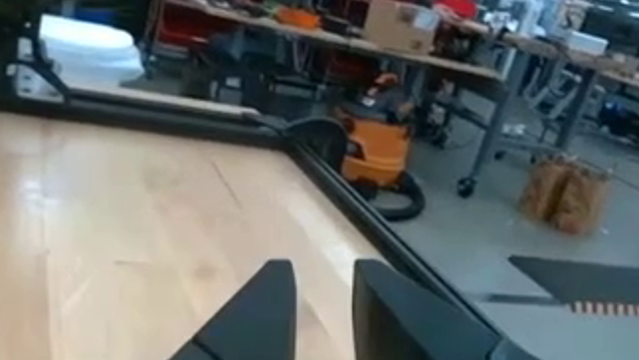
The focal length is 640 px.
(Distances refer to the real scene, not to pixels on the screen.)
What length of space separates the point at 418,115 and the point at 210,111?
3.270 meters

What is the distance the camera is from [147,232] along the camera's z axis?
0.511 m

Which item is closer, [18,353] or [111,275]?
[18,353]

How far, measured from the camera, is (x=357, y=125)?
3386 millimetres

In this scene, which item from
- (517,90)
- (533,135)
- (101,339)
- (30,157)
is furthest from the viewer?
(533,135)

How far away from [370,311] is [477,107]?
513.2 centimetres

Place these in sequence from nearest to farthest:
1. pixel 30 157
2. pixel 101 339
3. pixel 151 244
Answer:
pixel 101 339 < pixel 151 244 < pixel 30 157

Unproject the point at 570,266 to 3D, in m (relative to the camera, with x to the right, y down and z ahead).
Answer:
(1.234, 0.426, 3.314)

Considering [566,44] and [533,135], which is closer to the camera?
[566,44]

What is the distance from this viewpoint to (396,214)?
3280 millimetres

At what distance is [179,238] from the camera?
51.7 cm

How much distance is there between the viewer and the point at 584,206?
369.2 centimetres

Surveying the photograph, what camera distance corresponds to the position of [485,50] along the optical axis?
3720mm

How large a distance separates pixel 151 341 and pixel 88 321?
1.61 inches

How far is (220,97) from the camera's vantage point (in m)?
3.188

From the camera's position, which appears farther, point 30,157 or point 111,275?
point 30,157

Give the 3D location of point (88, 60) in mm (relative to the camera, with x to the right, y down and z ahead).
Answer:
(-817, -422, 2194)

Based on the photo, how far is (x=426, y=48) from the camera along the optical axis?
11.472 ft

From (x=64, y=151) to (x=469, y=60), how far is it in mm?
3351

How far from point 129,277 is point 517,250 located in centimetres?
308.5

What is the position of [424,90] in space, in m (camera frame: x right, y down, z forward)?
(0.598, -0.523, 3.809)

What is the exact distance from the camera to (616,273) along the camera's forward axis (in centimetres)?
341.1

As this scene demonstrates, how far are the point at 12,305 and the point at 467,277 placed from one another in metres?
2.594
